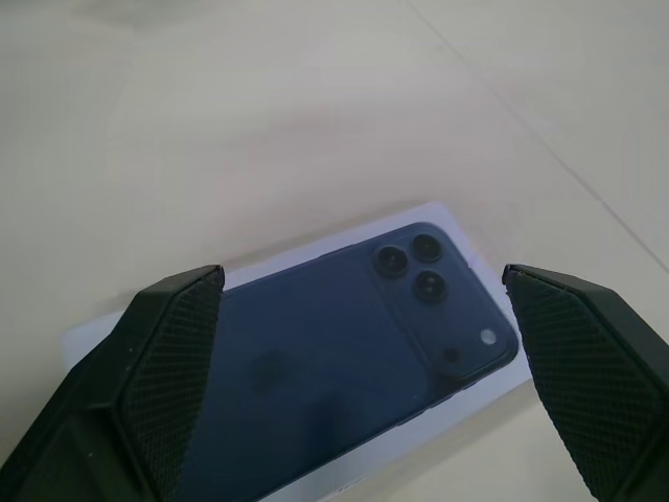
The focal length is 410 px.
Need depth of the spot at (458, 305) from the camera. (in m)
Close to 0.189 m.
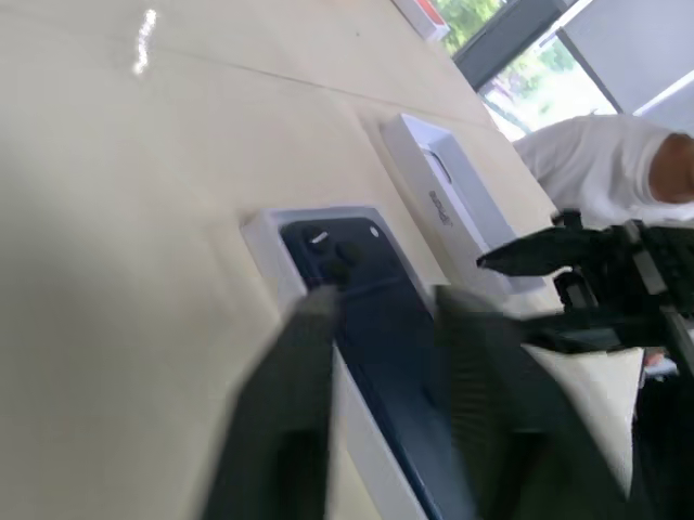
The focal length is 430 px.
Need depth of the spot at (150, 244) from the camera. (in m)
Close to 0.164 m.
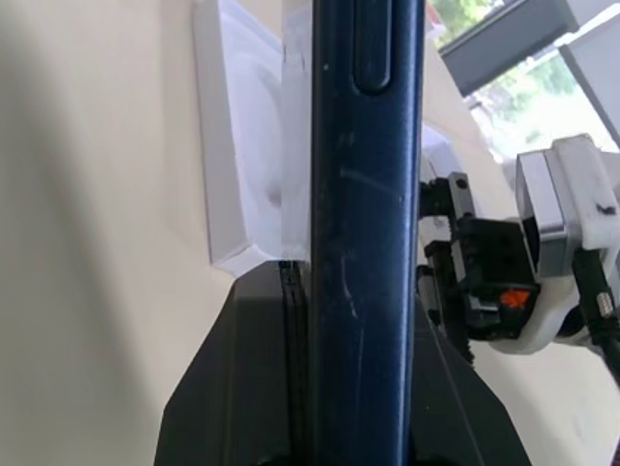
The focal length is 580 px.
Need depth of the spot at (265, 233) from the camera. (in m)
Close to 0.270 m.
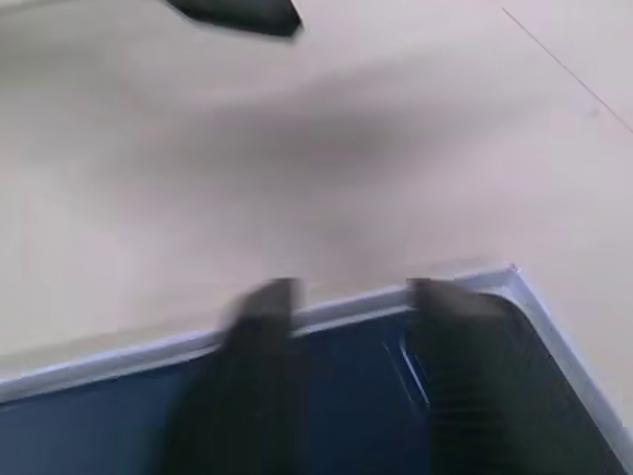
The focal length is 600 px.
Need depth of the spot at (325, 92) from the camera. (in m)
Close to 0.258 m.
